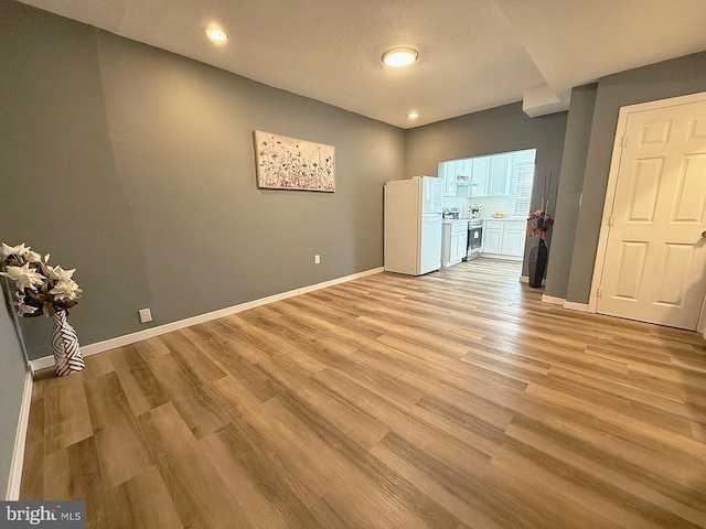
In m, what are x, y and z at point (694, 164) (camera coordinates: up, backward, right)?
(0.86, -2.31, 2.96)

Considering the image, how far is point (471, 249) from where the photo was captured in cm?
594

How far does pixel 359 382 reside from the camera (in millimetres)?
1820

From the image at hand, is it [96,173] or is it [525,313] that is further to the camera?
[525,313]

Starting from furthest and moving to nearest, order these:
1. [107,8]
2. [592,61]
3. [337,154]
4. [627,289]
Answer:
[337,154] > [627,289] > [592,61] > [107,8]

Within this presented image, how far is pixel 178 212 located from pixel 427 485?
2858 mm

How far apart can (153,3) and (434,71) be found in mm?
2437

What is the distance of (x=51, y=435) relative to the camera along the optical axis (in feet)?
4.66

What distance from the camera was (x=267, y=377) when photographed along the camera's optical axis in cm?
190

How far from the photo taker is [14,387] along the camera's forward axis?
1.47m

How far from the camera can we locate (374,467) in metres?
1.23

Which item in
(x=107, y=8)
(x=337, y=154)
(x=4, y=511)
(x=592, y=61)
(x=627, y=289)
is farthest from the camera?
(x=337, y=154)

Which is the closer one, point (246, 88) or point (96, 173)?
point (96, 173)

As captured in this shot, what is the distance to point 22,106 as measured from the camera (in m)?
1.84

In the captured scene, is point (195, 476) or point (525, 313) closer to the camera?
point (195, 476)

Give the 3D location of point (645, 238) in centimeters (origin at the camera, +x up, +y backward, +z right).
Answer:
(25, -257, 282)

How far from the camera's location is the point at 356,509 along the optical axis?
1053 mm

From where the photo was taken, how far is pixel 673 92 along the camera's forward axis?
231 centimetres

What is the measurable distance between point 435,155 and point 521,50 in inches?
92.5

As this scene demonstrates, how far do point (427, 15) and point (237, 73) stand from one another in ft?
6.45

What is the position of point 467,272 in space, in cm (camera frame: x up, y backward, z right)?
(-15, -483, 206)

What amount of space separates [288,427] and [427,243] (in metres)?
3.77

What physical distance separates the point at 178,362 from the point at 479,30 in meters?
3.57
